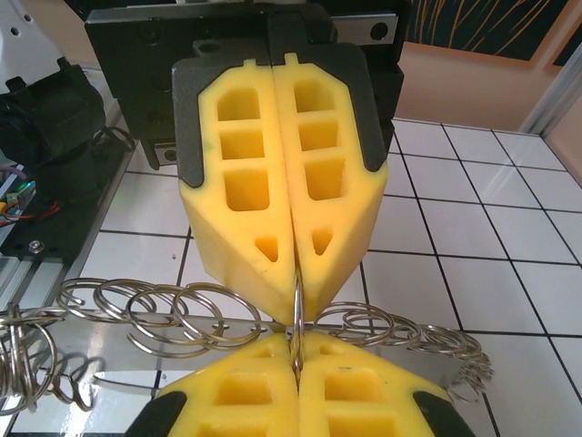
Could you tell me how far apart point (x=407, y=399) and point (x=265, y=25) really are? Measure in mm.
105
Identify whichever of point (x=474, y=330) and point (x=244, y=208) lies farther from the camera.
point (x=474, y=330)
Measure the straight-line distance from point (x=115, y=31) to point (x=244, y=208). Measure in mm.
66
Measure the straight-line distance from point (x=139, y=212) to point (x=474, y=330). Measure in mm.
397
